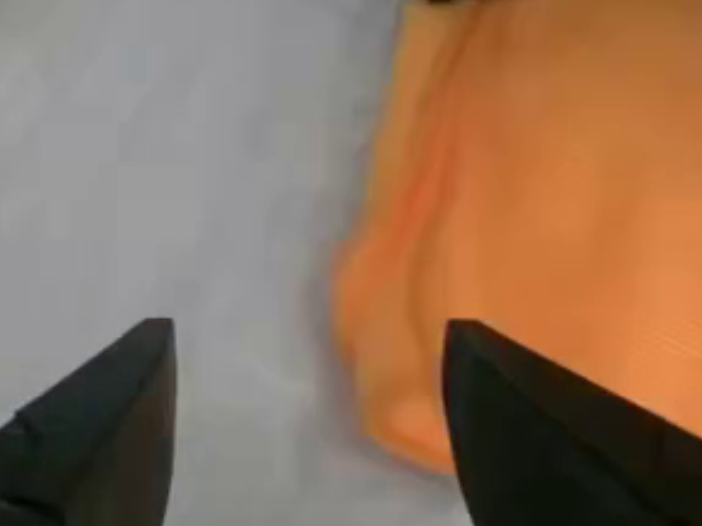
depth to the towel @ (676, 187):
23.3 centimeters
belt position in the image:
Not in the image
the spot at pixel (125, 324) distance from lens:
20.2 centimeters
